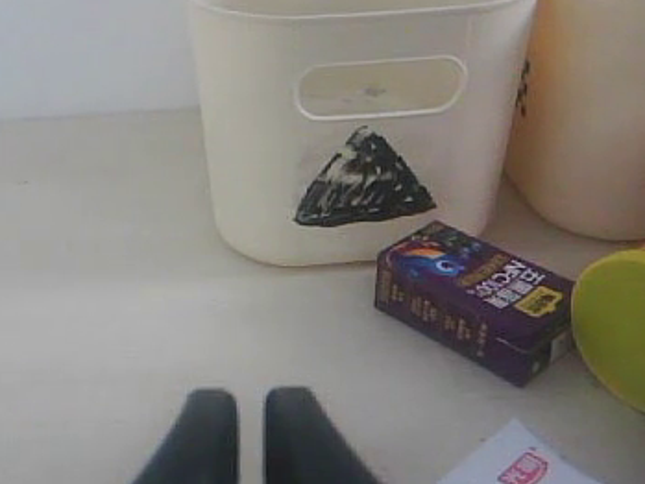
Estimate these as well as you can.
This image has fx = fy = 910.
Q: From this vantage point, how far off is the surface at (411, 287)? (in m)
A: 0.427 m.
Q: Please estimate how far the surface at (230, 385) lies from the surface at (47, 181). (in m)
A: 0.238 m.
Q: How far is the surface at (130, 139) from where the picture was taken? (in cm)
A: 62.6 cm.
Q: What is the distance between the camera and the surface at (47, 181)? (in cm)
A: 57.1 cm.
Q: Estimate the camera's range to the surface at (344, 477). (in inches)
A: 3.6 in.
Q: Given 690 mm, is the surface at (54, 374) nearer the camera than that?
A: Yes.
